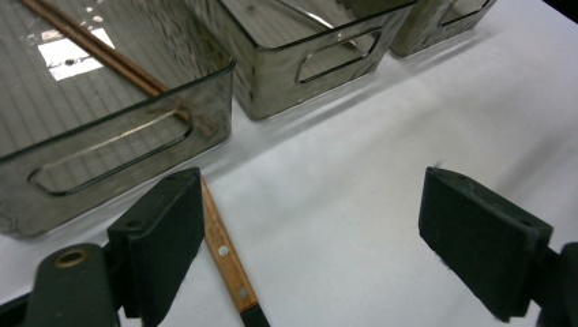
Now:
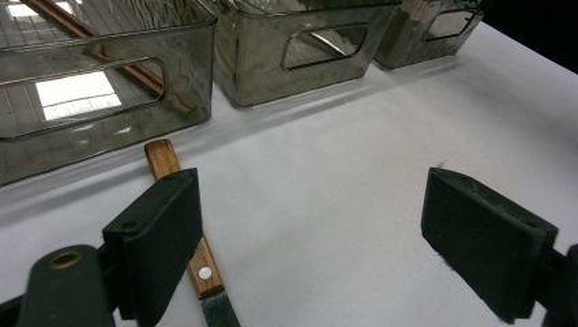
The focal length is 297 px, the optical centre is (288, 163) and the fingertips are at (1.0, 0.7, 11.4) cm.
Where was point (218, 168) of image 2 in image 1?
[242, 187]
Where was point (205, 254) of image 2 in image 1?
[240, 274]
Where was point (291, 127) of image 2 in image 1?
[305, 136]
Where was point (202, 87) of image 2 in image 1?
[223, 115]
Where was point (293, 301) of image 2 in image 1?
[314, 308]
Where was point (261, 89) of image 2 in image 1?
[276, 100]
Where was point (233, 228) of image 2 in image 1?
[260, 246]
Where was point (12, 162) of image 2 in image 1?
[71, 206]
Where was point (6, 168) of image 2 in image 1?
[64, 209]
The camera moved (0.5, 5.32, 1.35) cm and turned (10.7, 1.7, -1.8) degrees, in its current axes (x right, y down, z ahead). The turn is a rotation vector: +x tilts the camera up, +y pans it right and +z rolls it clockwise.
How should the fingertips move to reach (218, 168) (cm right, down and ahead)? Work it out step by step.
In image 1: (242, 187)
Lens distortion: small
Corrected for the turn = (242, 187) rotated by (-10.7, -1.7, 1.8) degrees = (230, 243)
Parallax in y = 243 − 168 = 75 px
Pixels from centre = 243 − 163 = 80 px
Depth = (focal length × move down − pixels from centre × move ahead) ÷ parallax = (297 × 5.32 − 80 × 1.35) ÷ 75 = (1580.04 − 108) ÷ 75 = 1472.04 ÷ 75 = 19.6 cm
Right of the camera = (x − centre x) × depth ÷ focal length = (218 − 288) × 19.6 ÷ 297 = -4.6 cm
Down from the camera = (y − centre y) × depth ÷ focal length = (168 − 163) × 19.6 ÷ 297 = 0.3 cm
From the fingertips = (right, down, depth) − fingertips = (-4.6, 0.3, 19.6) − (1.0, 0.7, 11.4) = (-5.6, -0.4, 8.2) cm
Between the fingers? no
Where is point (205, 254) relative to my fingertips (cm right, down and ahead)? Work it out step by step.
In image 1: (240, 274)
Lens distortion: small
Corrected for the turn = (240, 274) rotated by (-10.7, -1.7, 1.8) degrees = (221, 342)
Parallax in y = 342 − 254 = 88 px
Pixels from centre = 342 − 163 = 179 px
Depth = (focal length × move down − pixels from centre × move ahead) ÷ parallax = (297 × 5.32 − 179 × 1.35) ÷ 88 = (1580.04 − 241.65) ÷ 88 = 1338.39 ÷ 88 = 15.2 cm
Right of the camera = (x − centre x) × depth ÷ focal length = (205 − 288) × 15.2 ÷ 297 = -4.2 cm
Down from the camera = (y − centre y) × depth ÷ focal length = (254 − 163) × 15.2 ÷ 297 = 4.7 cm
From the fingertips = (right, down, depth) − fingertips = (-4.2, 4.7, 15.2) − (1.0, 0.7, 11.4) = (-5.2, 4.0, 3.8) cm
Between the fingers? no
